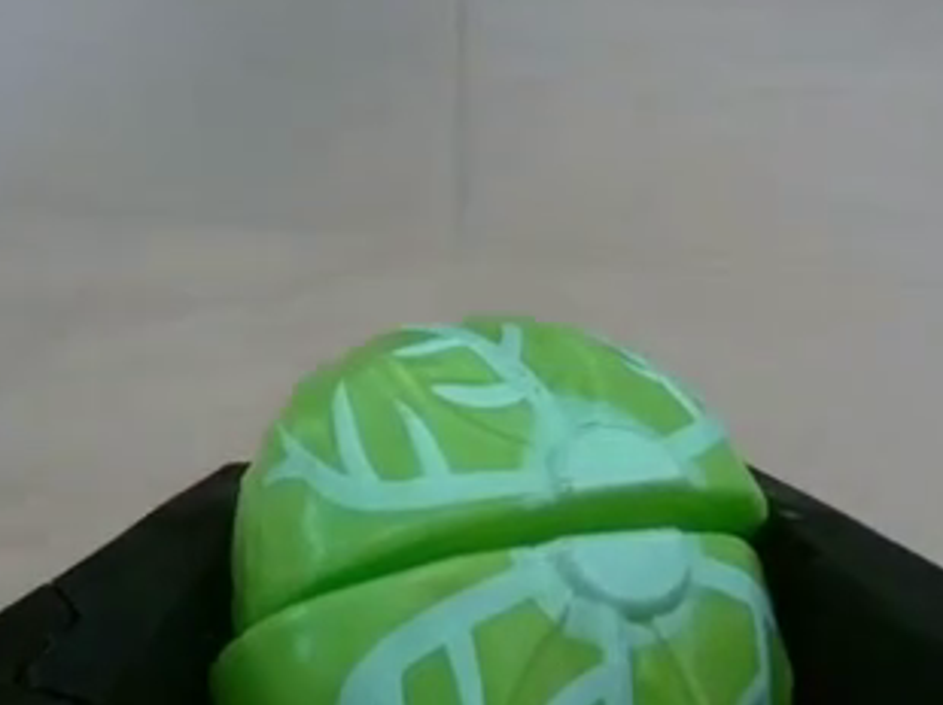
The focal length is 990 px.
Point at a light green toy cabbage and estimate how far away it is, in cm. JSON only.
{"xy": [500, 673], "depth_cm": 6.6}
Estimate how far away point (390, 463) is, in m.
0.078
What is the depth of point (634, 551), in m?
0.070
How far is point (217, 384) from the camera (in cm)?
23.9
